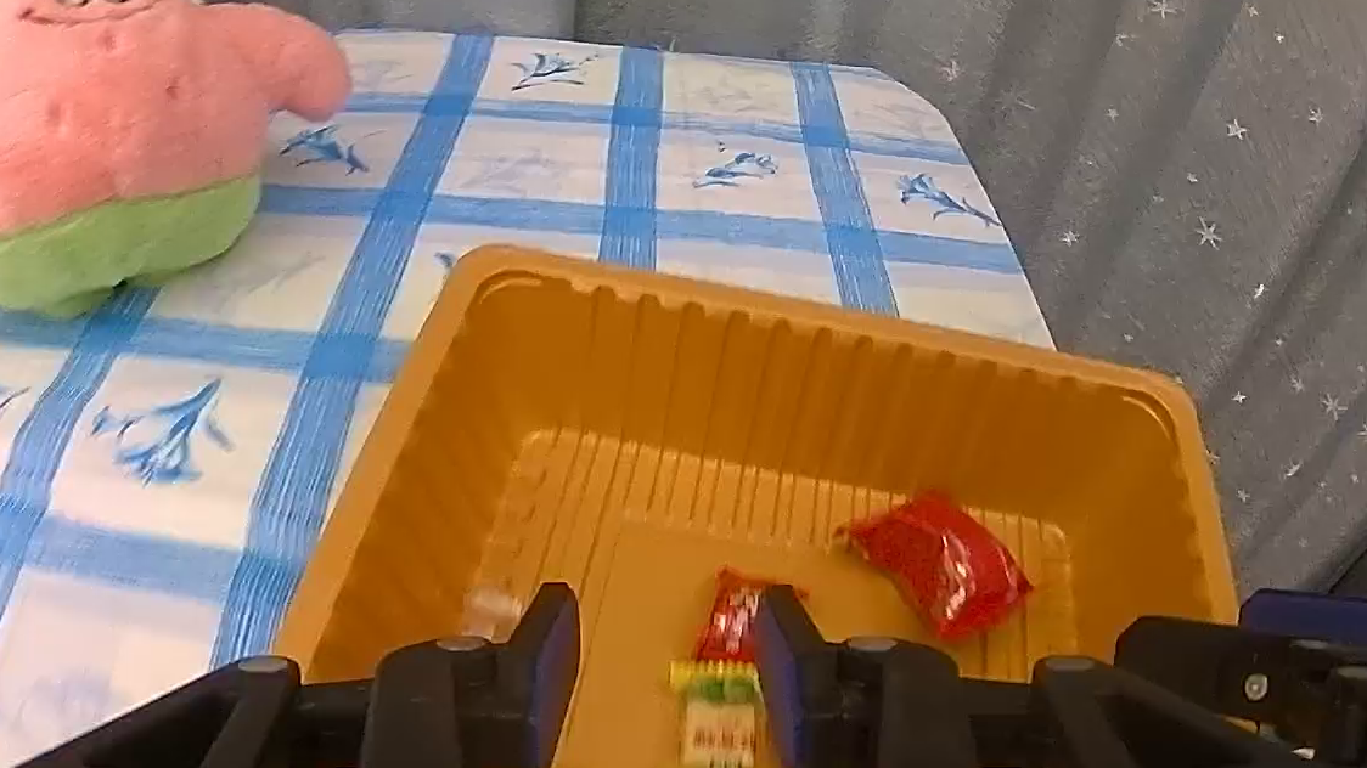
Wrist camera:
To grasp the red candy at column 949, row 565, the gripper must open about 4 cm.
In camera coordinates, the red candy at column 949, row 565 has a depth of 28 cm.
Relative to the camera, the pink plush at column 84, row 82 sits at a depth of 29 cm.
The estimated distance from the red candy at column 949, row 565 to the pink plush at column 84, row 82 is 36 cm.
